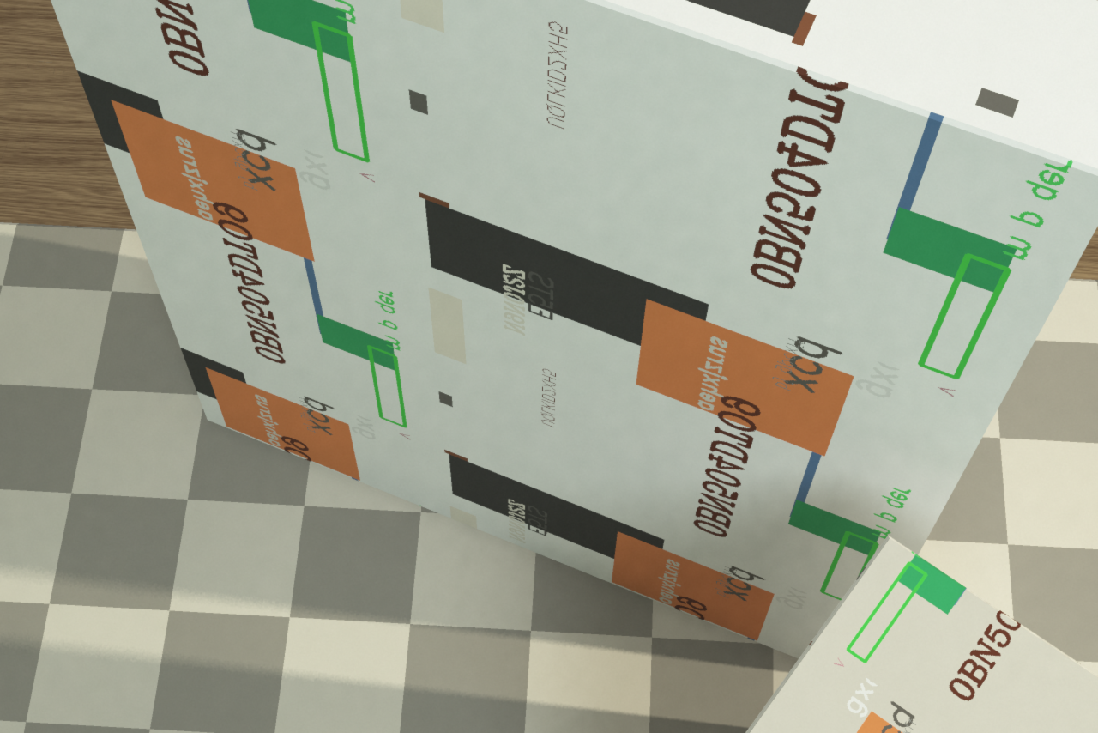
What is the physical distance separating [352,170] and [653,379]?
8.9cm

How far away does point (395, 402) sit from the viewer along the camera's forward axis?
49.8 centimetres

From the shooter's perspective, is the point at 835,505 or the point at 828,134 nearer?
the point at 828,134

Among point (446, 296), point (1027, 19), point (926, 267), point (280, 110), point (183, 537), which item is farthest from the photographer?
point (183, 537)

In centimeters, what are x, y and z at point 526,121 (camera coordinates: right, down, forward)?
(-0.5, -5.0, 34.9)

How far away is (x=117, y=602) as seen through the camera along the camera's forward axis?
546mm

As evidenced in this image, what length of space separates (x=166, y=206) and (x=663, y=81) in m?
0.178

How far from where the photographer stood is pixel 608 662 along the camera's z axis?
0.539 meters

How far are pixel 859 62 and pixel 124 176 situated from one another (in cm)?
21.7

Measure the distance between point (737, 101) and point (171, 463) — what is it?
1.013 ft

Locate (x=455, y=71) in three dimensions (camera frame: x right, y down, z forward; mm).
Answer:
(-19, -59, 345)

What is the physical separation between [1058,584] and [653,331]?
22.0cm

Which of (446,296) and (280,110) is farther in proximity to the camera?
(446,296)

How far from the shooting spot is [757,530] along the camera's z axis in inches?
18.53

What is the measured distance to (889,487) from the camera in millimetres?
418

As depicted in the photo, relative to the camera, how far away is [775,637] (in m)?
0.532

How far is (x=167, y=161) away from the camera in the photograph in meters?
0.429

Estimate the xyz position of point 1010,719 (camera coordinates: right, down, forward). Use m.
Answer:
(0.098, 0.075, 0.367)

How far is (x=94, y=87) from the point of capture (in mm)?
412

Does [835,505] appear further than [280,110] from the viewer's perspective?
Yes

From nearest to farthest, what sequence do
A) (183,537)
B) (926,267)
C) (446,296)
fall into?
(926,267), (446,296), (183,537)

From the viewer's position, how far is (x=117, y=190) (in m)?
1.480

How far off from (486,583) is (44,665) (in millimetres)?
140
